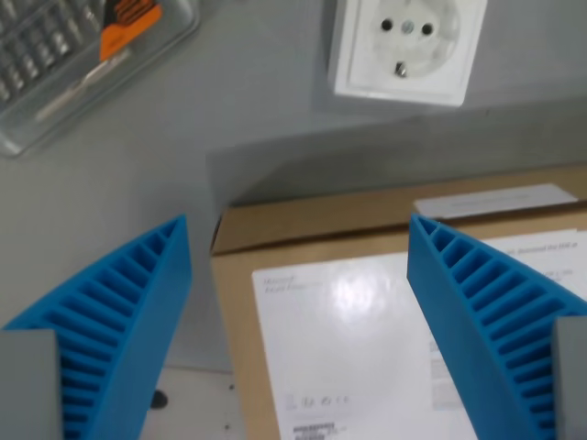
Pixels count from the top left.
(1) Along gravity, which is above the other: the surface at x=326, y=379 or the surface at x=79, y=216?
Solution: surface at x=326, y=379
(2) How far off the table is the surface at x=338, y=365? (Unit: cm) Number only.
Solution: 6.2
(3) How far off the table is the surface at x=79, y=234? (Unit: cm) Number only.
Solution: 0.0
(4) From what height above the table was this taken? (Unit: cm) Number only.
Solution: 30.9
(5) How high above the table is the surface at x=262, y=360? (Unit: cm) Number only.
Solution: 6.2
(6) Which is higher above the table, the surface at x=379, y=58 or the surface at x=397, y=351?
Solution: surface at x=397, y=351
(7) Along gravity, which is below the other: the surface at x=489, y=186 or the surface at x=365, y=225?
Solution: surface at x=489, y=186
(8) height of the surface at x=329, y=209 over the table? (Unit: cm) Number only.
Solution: 2.5
